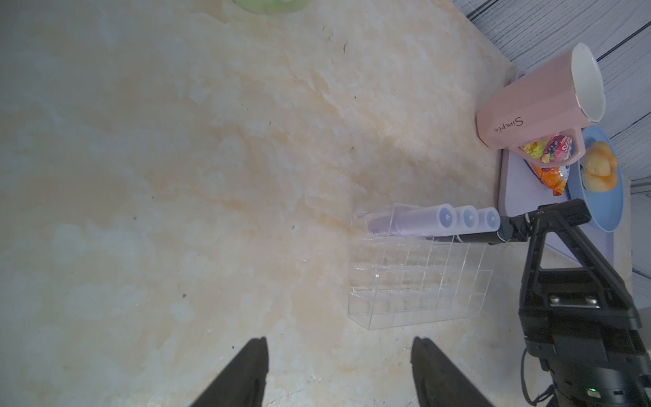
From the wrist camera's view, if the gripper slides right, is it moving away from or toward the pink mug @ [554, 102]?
toward
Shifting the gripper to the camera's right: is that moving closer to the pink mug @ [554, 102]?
yes
